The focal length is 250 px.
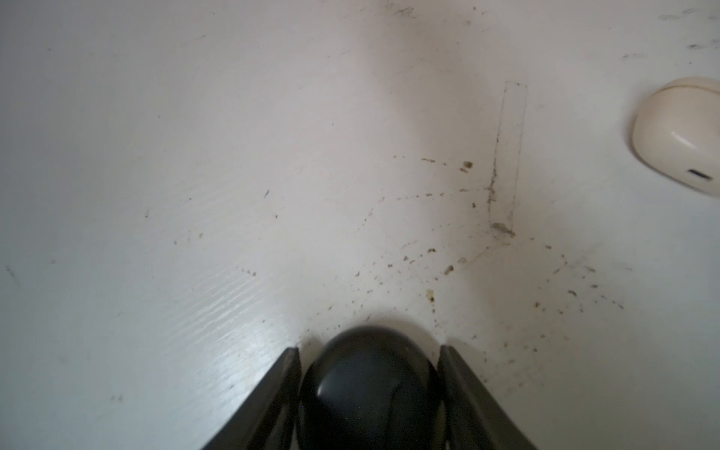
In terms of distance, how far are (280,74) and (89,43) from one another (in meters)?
0.124

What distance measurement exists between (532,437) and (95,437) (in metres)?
0.157

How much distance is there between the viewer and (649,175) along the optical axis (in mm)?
123

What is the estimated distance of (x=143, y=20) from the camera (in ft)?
0.532

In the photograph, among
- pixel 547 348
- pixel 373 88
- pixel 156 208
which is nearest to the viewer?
pixel 547 348

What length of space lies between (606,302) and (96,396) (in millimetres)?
204

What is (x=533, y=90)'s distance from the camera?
0.141 m

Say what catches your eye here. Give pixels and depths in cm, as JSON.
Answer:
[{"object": "black case", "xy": [370, 393], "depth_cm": 8.0}]

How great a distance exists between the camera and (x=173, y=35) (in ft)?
0.515

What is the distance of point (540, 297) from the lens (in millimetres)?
105

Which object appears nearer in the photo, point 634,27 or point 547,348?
point 547,348

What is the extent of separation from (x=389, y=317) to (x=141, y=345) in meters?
0.100

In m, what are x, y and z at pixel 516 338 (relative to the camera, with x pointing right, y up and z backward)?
(0.058, -0.044, -0.100)

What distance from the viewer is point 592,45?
0.151 metres

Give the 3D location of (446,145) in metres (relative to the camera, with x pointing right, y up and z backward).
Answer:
(0.040, 0.035, -0.130)

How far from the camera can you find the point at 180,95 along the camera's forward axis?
14.2 centimetres

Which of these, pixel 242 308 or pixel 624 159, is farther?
pixel 624 159

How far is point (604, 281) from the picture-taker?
0.107 meters
